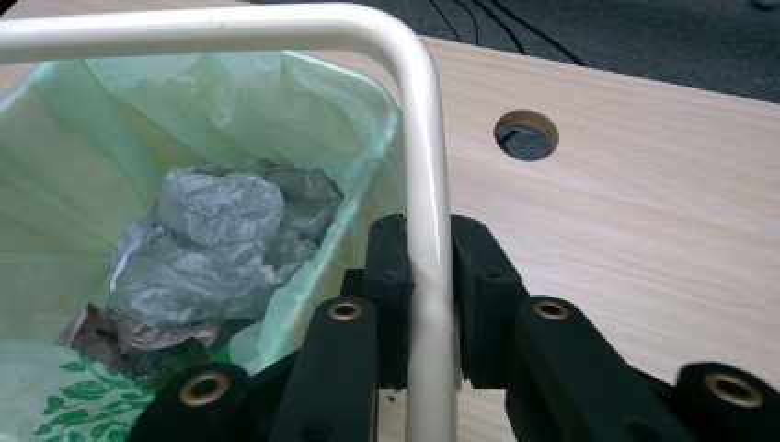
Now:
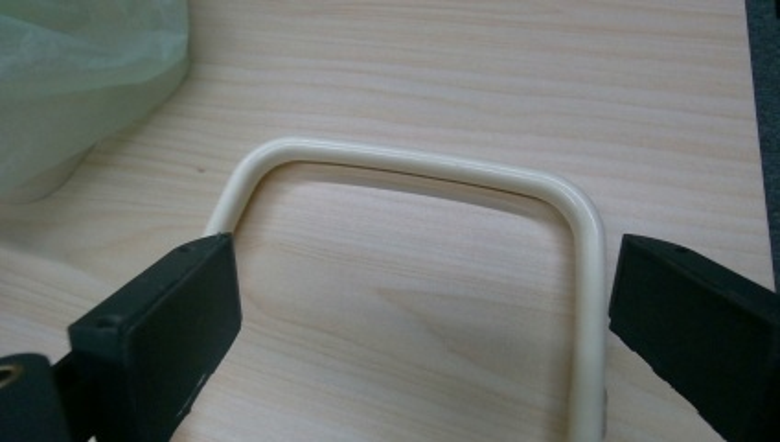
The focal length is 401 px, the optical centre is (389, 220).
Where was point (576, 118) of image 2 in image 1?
out of view
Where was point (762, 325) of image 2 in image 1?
on the gripper
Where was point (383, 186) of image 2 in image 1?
out of view
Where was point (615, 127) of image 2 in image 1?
out of view
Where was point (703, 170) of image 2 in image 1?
out of view
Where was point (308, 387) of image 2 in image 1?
out of view
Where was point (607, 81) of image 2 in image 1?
out of view
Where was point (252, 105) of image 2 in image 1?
hidden
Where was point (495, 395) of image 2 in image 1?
out of view
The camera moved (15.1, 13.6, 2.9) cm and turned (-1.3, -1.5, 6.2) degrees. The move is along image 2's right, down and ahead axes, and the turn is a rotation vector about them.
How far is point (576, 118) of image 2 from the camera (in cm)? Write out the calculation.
In image 1: out of view, so can't triangulate
Depth by eye ≈ 18.6 cm
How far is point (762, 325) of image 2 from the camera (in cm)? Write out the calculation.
In image 1: it moves with the camera, so can't triangulate
Depth by eye ≈ 6.1 cm
